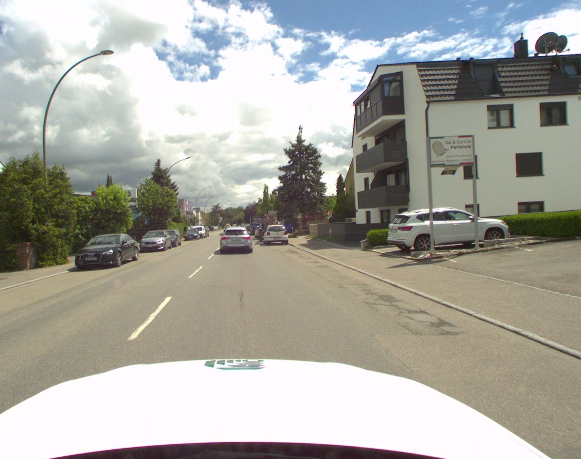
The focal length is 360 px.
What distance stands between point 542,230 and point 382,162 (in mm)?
11647

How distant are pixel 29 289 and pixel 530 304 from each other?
38.2 feet

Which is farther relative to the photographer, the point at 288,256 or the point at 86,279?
the point at 288,256

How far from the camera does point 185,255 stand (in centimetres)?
1882

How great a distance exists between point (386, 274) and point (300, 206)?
3450 cm

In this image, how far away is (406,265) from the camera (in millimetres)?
12349

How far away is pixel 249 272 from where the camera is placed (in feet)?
39.5

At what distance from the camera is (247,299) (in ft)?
25.0

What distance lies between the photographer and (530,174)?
76.7 ft

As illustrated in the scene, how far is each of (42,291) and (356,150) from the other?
96.9ft

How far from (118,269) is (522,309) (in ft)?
42.1

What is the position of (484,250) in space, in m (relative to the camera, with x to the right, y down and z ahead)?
(6.28, 0.67, 13.50)

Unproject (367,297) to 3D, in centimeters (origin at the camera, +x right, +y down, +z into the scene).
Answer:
(147, 137, 785)

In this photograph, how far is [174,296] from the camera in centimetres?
768

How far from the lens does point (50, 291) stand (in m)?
8.77

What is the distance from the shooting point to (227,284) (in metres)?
9.63

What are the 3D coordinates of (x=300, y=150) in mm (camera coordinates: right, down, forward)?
(788, -8972, 42147)

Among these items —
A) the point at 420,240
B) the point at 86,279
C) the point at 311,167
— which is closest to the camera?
the point at 86,279

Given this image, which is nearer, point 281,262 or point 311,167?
point 281,262

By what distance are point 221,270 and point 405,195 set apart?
642 inches

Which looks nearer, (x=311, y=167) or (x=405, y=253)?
(x=405, y=253)

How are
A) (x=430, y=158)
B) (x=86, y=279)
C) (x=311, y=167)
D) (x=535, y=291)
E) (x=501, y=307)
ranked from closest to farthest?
(x=501, y=307)
(x=535, y=291)
(x=86, y=279)
(x=430, y=158)
(x=311, y=167)

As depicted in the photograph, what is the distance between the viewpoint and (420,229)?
14.7 metres
